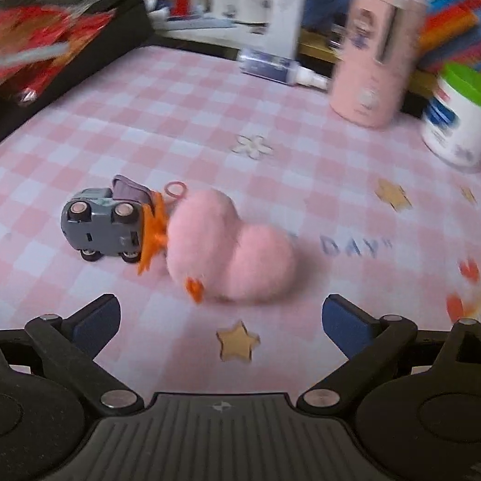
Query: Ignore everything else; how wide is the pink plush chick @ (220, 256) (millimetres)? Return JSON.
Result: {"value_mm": 71}
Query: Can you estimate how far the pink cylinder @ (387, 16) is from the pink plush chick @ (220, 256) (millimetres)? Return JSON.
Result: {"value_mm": 291}
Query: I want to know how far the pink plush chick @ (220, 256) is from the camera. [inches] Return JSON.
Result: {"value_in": 7.5}
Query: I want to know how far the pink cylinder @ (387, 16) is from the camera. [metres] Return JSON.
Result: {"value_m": 0.274}
